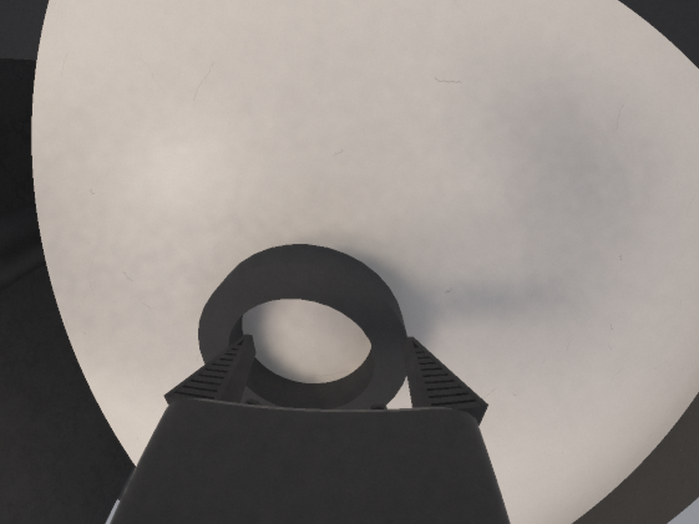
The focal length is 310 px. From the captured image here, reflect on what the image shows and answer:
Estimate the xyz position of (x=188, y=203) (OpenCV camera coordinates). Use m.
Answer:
(-0.083, -0.030, 0.143)

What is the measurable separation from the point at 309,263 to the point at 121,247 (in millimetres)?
124

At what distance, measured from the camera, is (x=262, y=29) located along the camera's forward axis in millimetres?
111

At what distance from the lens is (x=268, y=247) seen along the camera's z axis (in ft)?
0.498

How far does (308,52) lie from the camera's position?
116 mm

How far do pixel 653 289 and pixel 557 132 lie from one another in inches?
6.36

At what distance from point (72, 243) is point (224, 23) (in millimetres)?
171

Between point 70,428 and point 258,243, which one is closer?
point 258,243

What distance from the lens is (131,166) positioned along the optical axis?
0.442ft

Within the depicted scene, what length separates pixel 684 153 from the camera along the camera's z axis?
118 millimetres

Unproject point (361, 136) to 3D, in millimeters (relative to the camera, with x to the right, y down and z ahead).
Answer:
(6, -56, 131)

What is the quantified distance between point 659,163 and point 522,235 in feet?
0.414

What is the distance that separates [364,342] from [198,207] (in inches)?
4.60

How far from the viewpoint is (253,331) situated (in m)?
0.172

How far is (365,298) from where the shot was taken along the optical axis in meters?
0.134

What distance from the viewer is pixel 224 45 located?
11.3 cm

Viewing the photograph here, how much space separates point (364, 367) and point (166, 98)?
0.182m

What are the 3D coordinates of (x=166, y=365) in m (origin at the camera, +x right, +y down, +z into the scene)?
(-0.131, 0.074, 0.187)

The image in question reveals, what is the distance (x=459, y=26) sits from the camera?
0.108 metres
